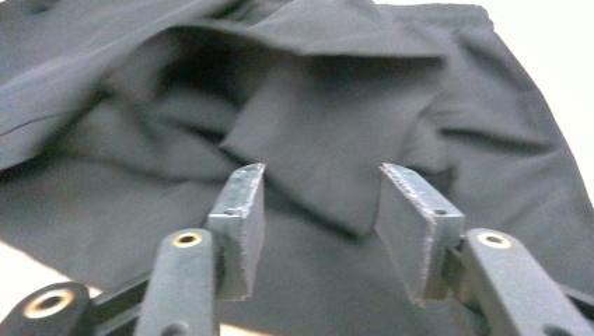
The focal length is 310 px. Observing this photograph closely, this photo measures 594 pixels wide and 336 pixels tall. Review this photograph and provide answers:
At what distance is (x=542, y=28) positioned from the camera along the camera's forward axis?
0.857 ft

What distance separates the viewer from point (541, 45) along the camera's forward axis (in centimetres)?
24.7

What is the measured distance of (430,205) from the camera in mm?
74

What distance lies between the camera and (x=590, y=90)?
0.215m

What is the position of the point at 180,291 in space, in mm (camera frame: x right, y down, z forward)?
(-20, 22, 53)

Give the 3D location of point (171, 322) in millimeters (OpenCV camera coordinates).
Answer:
(-19, 24, 47)

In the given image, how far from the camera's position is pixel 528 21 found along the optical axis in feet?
0.879

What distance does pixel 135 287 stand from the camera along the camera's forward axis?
0.061 meters

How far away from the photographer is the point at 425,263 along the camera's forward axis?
73 mm

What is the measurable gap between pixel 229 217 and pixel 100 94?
0.157 metres

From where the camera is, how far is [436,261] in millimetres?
72

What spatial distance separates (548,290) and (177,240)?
0.230 feet

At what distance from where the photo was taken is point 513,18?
0.884ft

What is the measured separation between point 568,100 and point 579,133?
3.3cm

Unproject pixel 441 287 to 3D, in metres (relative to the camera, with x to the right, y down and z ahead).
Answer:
(0.035, 0.029, 0.074)
